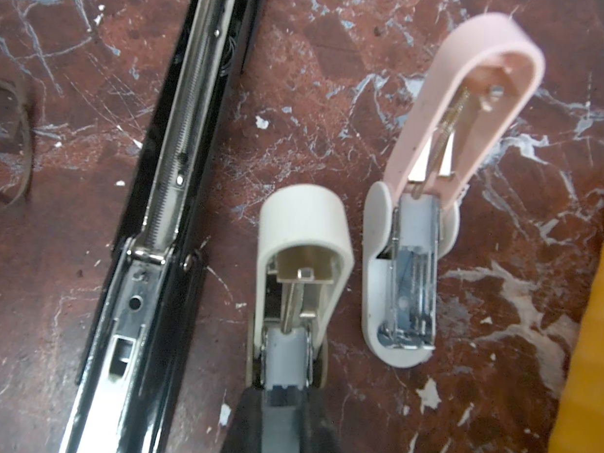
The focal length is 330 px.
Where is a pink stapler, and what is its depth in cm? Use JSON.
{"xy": [488, 66], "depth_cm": 8.5}
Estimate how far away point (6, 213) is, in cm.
13.5
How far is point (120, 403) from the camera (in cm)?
10.1
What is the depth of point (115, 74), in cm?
14.6
